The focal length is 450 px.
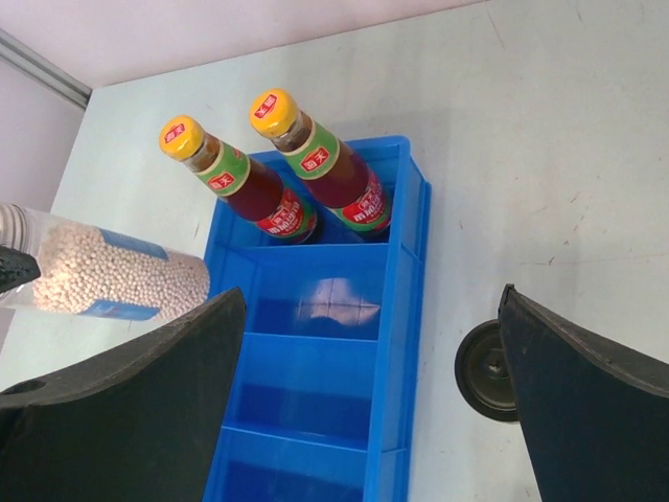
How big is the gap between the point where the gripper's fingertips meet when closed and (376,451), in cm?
20.1

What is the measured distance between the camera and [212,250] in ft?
1.438

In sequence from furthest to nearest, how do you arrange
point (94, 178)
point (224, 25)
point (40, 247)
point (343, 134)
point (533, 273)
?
point (94, 178), point (224, 25), point (343, 134), point (533, 273), point (40, 247)

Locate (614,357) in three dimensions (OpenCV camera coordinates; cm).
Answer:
(5.7, 2.2, 8.6)

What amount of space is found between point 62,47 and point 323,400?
0.680 meters

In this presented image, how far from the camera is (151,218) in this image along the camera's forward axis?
629 millimetres

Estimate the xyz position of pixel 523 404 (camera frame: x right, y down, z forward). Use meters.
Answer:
(0.053, 0.043, 0.122)

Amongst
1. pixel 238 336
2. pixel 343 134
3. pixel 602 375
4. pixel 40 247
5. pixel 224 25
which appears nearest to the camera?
pixel 602 375

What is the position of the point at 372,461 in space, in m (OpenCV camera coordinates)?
(0.027, 0.145, 0.308)

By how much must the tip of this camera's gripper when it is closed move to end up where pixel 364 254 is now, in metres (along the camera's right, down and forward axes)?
(0.016, -0.014, 0.267)

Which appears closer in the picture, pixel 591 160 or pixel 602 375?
pixel 602 375

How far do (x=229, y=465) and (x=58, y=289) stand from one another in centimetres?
26.0

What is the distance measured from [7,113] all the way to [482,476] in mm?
847

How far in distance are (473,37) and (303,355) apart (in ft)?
1.267

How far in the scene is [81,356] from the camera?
606 millimetres

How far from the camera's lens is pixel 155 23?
635 mm

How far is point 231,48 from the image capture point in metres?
0.651

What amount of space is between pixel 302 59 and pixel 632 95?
39.3 cm

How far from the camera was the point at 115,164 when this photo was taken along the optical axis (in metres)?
0.708

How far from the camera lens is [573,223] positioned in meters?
0.374

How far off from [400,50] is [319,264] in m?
0.273

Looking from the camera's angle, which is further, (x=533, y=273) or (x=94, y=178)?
(x=94, y=178)

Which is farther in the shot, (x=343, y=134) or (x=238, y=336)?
(x=343, y=134)

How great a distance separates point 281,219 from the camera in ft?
1.412

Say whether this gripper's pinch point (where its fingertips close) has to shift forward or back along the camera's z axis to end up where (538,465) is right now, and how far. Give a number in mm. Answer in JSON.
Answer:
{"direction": "back", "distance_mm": 38}

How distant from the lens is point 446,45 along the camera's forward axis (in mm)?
497

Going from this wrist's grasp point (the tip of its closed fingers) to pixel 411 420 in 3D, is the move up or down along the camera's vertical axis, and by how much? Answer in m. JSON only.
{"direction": "down", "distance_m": 0.126}
